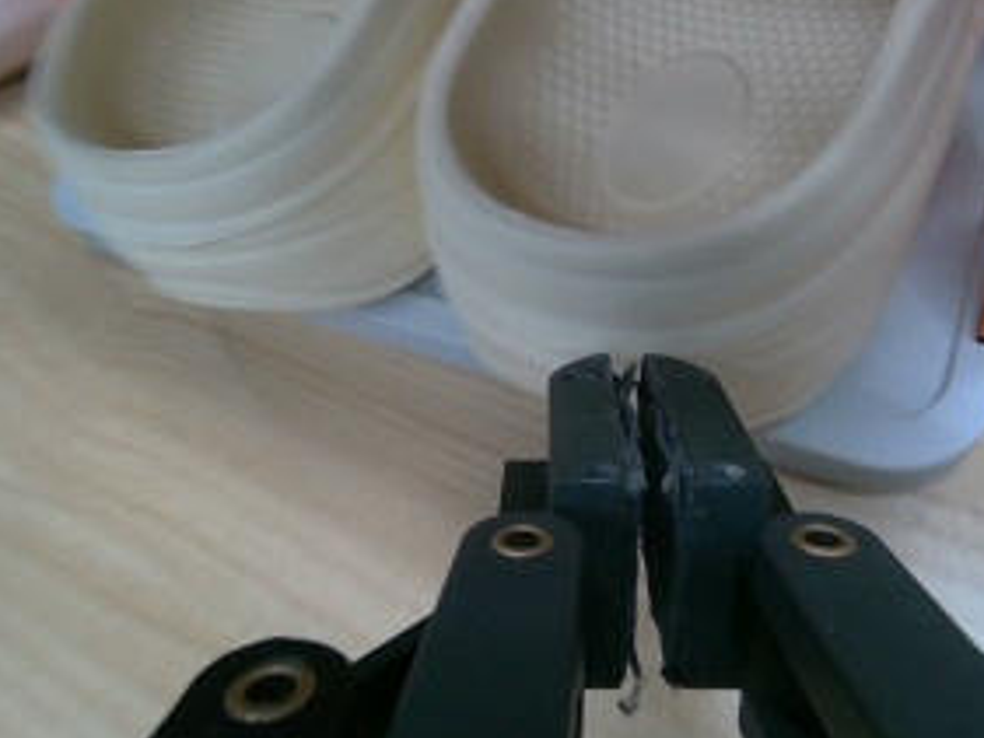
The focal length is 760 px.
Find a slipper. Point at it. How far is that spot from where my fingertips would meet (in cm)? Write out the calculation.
Where the fingertips would meet: pixel (625, 425), depth ≈ 11.2 cm
Slipper: pixel (688, 117), depth ≈ 13.6 cm
Forward = object depth - fingertip depth = 13.6 - 11.2 = 2.4 cm
Right of the fingertips ≈ 1.3 cm
Down from the fingertips ≈ -5.4 cm
Distance = √(forward² + right² + down²) = √(2.4² + 1.3² + (-5.4)²) = 6.1 cm
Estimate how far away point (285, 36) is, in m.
0.166
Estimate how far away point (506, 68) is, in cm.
13.1
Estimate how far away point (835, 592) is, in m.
0.060
